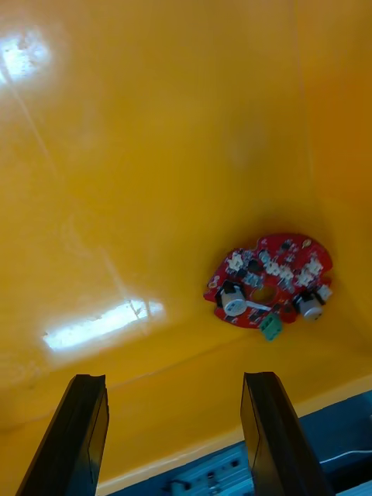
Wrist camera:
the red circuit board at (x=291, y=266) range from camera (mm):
211
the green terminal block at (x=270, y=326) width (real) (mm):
16
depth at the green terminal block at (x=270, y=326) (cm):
23
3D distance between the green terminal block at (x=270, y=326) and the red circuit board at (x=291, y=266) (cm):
5
